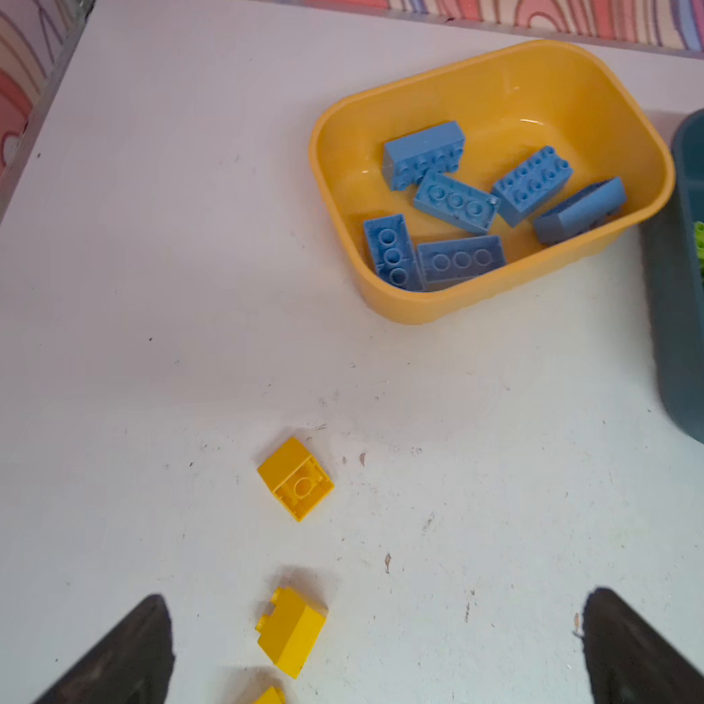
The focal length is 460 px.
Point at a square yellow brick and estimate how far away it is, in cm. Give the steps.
Position in the image: (293, 474)
Opposite edges: (273, 454), (318, 502)
Apparent size = √((318 − 273)² + (502 − 454)²) = 66 px
Actual size ≈ 4.1 cm
Distance = focal length × actual size / apparent size = 460 × 4.1 / 66 = 28.6 cm
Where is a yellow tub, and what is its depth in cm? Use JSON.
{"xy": [528, 96], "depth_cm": 39.0}
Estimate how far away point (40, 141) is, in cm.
38.8
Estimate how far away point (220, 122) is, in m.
0.402
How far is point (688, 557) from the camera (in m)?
0.302
